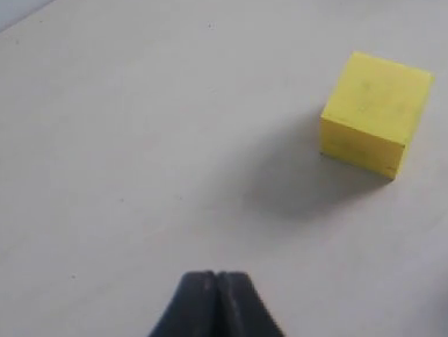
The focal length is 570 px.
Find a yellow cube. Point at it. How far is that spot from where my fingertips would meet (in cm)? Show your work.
Where the fingertips would meet: pixel (222, 314), depth: about 12.0 cm
Yellow cube: pixel (370, 117), depth: about 39.0 cm
Forward = object depth - fingertip depth = 39.0 - 12.0 = 27.0 cm
Right of the fingertips: about 10.5 cm
Down from the fingertips: about -6.2 cm
Straight-line distance = sqrt(forward^2 + right^2 + down^2) = sqrt(27.0^2 + 10.5^2 + (-6.2)^2) = 29.6 cm
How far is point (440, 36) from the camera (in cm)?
47.7
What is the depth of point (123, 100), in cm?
50.2
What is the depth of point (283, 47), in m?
0.50
